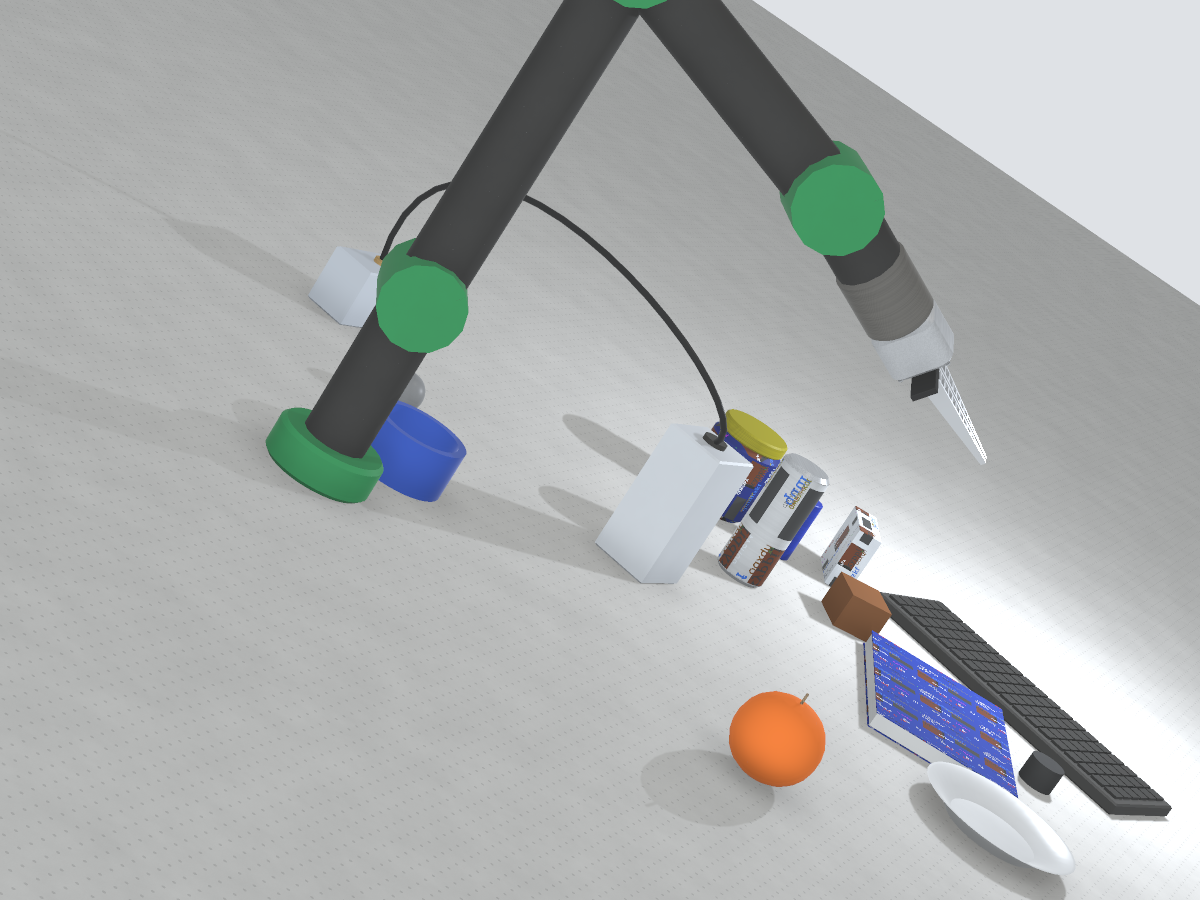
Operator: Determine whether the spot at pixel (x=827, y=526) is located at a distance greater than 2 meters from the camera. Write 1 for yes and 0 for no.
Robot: 1
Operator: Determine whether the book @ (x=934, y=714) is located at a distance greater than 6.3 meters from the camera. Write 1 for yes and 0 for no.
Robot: 0
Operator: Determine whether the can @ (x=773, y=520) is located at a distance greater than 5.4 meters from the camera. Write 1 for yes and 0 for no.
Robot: 0
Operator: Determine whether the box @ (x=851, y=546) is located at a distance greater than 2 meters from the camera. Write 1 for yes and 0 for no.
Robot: 1
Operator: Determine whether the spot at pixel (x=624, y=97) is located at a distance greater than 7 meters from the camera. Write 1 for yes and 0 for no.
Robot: 0
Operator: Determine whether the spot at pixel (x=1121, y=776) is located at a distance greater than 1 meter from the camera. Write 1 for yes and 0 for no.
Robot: 1
